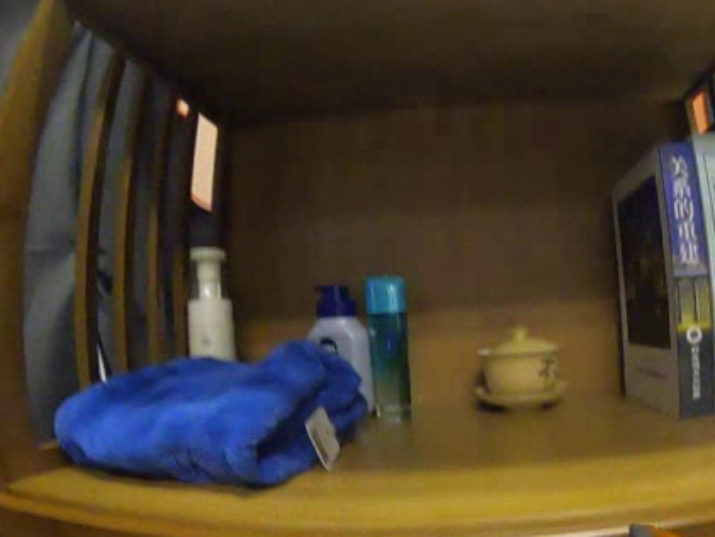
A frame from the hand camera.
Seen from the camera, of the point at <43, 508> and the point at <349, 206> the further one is the point at <349, 206>.
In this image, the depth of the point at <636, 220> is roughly 18.2 in.
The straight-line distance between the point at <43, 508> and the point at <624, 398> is 19.9 in.
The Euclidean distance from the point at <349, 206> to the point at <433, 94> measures 6.8 in.
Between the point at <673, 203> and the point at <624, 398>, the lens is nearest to the point at <673, 203>.
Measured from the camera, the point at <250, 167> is 26.2 in away.
